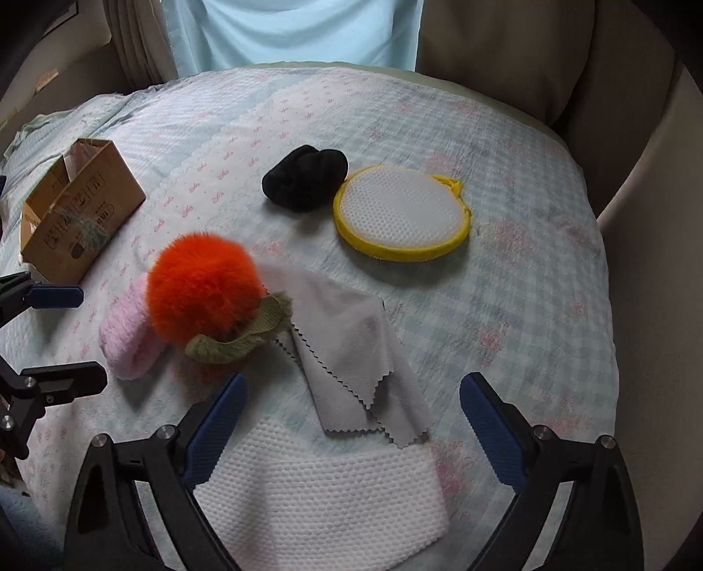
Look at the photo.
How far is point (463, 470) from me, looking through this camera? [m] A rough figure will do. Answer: 0.13 meters
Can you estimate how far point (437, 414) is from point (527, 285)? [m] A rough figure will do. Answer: 0.13 meters
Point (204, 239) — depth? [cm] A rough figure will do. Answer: 14 centimeters
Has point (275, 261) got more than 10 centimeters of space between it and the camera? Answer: yes
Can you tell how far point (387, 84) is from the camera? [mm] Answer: 367 millimeters
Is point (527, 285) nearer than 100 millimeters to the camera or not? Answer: no
